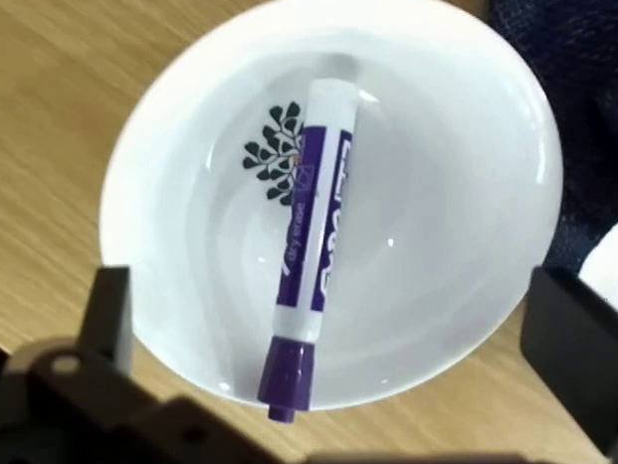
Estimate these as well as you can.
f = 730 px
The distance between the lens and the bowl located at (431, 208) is 11 inches.
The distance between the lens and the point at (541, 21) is 11 inches.
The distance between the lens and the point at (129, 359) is 5 inches.
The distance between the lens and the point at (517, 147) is 10 inches.
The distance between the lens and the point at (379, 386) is 11 inches.
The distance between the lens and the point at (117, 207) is 8 inches.
